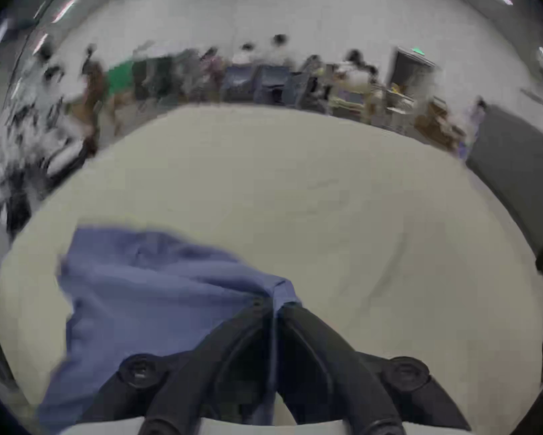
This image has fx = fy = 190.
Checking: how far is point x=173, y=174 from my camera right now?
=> Looks like 16.7 inches.
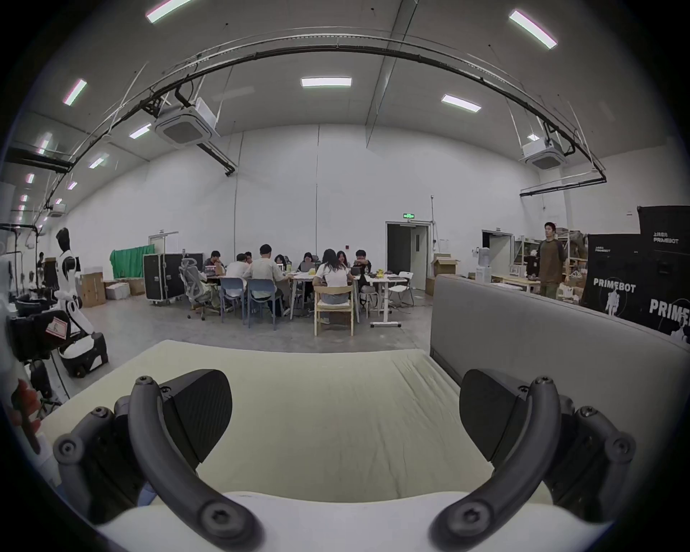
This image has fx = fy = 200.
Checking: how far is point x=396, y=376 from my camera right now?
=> Looks like 38.2 inches.
